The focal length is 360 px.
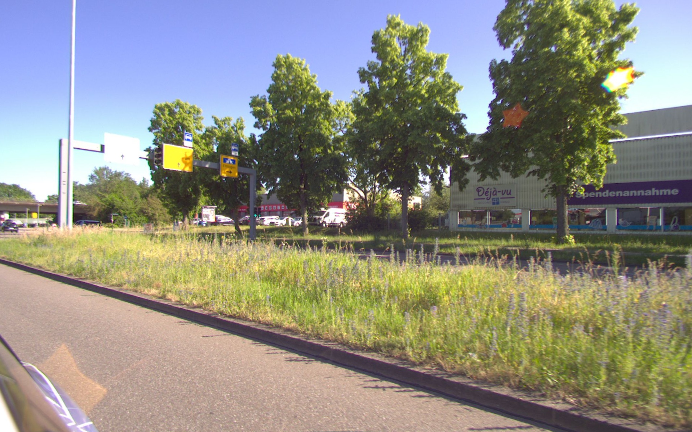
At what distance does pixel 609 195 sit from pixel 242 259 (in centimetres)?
2872

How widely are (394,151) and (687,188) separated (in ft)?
63.6

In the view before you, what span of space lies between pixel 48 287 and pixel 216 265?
3.73 m

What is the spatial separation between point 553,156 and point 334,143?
21.2 meters

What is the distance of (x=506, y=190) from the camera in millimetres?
30313

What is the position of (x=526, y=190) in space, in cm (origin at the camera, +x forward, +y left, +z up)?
(2964, -1529, 198)

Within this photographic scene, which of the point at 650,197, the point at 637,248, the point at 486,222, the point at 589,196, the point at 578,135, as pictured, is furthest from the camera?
the point at 486,222

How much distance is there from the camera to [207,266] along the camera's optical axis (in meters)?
7.98

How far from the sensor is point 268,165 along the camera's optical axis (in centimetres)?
3550

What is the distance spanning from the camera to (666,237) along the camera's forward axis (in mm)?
21750

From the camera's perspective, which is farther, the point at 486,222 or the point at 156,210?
the point at 156,210

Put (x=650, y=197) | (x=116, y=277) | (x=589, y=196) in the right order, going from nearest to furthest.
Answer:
(x=116, y=277) < (x=650, y=197) < (x=589, y=196)

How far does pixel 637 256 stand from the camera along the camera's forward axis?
50.5 feet

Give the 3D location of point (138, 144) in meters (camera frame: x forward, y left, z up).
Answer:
(22.57, 12.69, 4.30)

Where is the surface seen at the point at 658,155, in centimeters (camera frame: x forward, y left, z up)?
(2475, -2186, 395)

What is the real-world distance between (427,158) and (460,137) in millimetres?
2638

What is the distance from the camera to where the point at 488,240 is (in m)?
27.1

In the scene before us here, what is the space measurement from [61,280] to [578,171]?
901 inches

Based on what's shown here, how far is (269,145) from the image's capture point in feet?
100

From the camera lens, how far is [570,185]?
21.0m

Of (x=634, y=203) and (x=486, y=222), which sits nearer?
(x=634, y=203)

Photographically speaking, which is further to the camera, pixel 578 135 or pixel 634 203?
pixel 634 203

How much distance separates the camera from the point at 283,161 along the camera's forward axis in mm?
30133
